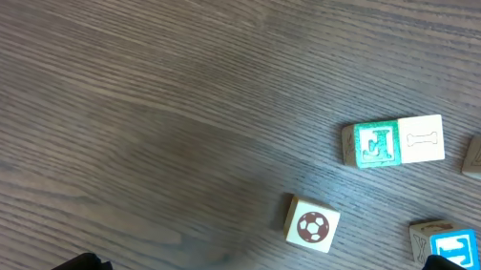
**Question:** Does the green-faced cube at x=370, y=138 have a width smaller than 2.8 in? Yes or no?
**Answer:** Yes.

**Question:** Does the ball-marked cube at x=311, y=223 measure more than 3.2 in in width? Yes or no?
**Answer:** No.

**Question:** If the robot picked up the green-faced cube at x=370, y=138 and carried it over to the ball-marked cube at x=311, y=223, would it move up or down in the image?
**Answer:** down

